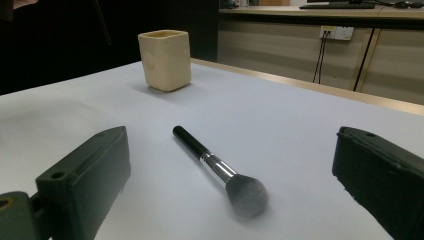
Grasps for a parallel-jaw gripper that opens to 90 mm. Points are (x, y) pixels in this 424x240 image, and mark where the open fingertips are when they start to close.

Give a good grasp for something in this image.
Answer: [[194, 170], [221, 157]]

